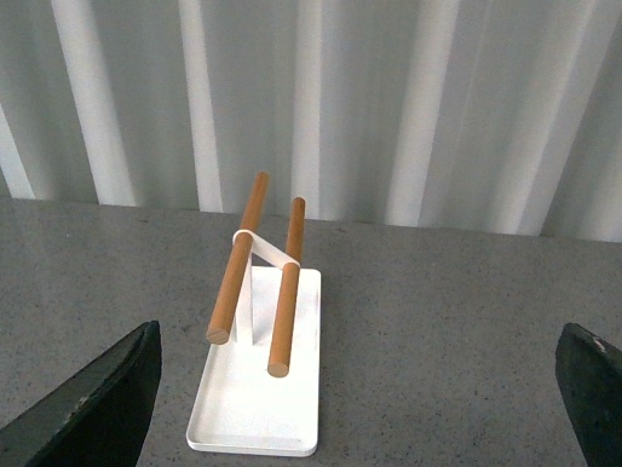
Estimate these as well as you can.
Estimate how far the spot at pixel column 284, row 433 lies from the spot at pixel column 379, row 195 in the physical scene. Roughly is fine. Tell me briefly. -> They're about 406mm apart.
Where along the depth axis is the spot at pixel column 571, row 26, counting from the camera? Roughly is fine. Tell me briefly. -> 559mm from the camera.
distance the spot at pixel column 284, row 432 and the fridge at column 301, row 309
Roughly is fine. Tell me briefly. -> I can't tell, because I don't see any fridge.
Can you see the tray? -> yes
